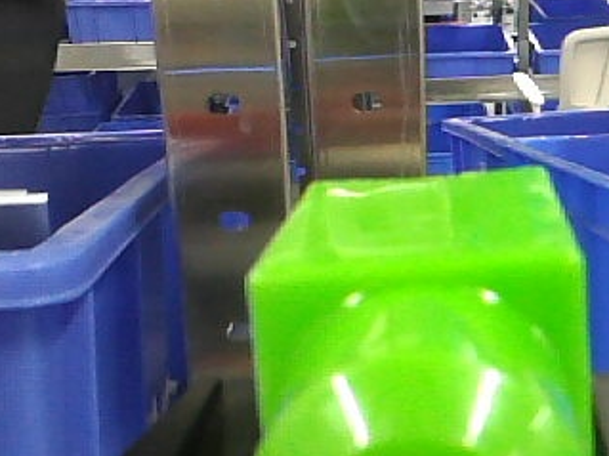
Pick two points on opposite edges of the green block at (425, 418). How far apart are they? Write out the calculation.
Real size ≈ 3.1 cm
Endpoints: (260, 418), (592, 418)
Size in the image = 592 - 260 = 332 px
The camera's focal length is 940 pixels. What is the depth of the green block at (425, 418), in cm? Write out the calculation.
Depth = focal length * real size / size in the image = 940 * 3.1 / 332 = 8.8 cm
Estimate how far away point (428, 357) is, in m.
0.081
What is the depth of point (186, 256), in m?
0.373
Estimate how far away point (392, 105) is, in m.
0.367
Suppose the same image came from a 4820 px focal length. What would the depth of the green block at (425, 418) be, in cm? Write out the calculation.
Depth = focal length * real size / size in the image = 4820 * 3.1 / 332 = 45.0 cm
